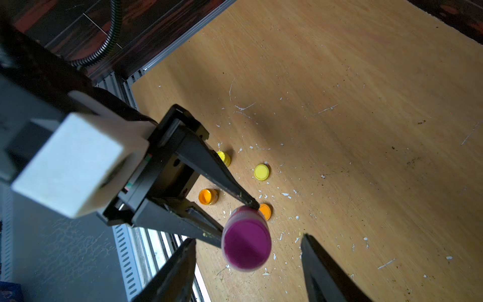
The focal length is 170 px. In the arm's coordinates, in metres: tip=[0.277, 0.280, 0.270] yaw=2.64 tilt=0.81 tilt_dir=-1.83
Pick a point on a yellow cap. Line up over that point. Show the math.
Yellow cap: pixel (262, 172)
Going straight down, the gripper lands at: (251, 241)
Gap right in the image ≈ -0.023 m, after correcting for the viewing angle (in raw pixels, the point is right of the landing spot)
Gap up in the image ≈ 0.088 m
Image right, in the arm's axes = (cos(yaw), sin(yaw)) = (cos(2.64), sin(2.64)) = (-0.877, 0.481)
Image up, in the arm's axes = (-sin(yaw), cos(yaw)) = (-0.481, -0.877)
Move = gap right × image right + gap up × image up = -0.023 × (-0.877, 0.481) + 0.088 × (-0.481, -0.877) = (-0.022, -0.088) m
Target = tip + move = (0.277, 0.280) + (-0.022, -0.088) = (0.255, 0.192) m
Length of the move = √((-0.022)² + (-0.088)²) = 0.091 m
Already lined up (within 0.02 m)? 0.091 ≥ 0.02, so no
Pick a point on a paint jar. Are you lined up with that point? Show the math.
Paint jar: pixel (245, 236)
Going straight down, the gripper lands at: (251, 241)
Gap right in the image ≈ -0.004 m
Gap up in the image ≈ 0.003 m
Image right, in the arm's axes = (cos(yaw), sin(yaw)) = (cos(2.64), sin(2.64)) = (-0.877, 0.481)
Image up, in the arm's axes = (-sin(yaw), cos(yaw)) = (-0.481, -0.877)
Move = gap right × image right + gap up × image up = -0.004 × (-0.877, 0.481) + 0.003 × (-0.481, -0.877) = (0.002, -0.005) m
Target = tip + move = (0.277, 0.280) + (0.002, -0.005) = (0.279, 0.275) m
Length of the move = √(0.002² + (-0.005)²) = 0.005 m
Lined up (within 0.02 m)? 0.005 < 0.02, so yes
